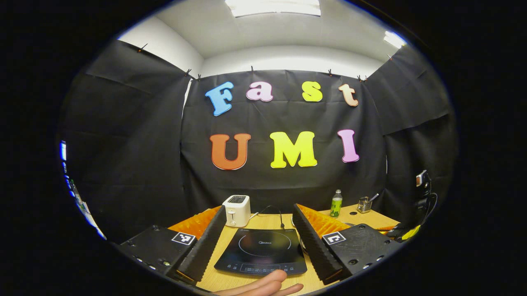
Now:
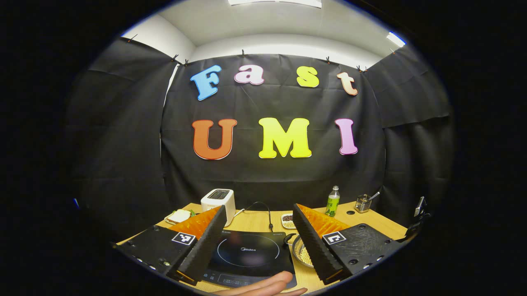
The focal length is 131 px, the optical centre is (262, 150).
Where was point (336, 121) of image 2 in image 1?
[338, 133]
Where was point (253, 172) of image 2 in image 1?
[266, 181]
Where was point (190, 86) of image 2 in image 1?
[206, 102]
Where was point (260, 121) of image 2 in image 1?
[271, 135]
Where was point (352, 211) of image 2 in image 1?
[355, 212]
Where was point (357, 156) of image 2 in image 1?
[360, 163]
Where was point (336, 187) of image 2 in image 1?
[338, 191]
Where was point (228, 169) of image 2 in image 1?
[244, 178]
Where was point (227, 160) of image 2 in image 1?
[243, 170]
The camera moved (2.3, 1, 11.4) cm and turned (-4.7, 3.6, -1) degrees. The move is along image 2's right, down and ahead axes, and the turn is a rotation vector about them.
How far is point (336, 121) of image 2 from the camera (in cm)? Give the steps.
In image 1: (338, 133)
Lens distortion: too large to triangulate
Estimated depth ≈ 81.2 cm
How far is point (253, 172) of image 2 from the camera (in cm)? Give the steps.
In image 1: (266, 181)
Lens distortion: too large to triangulate
Estimated depth ≈ 81.3 cm
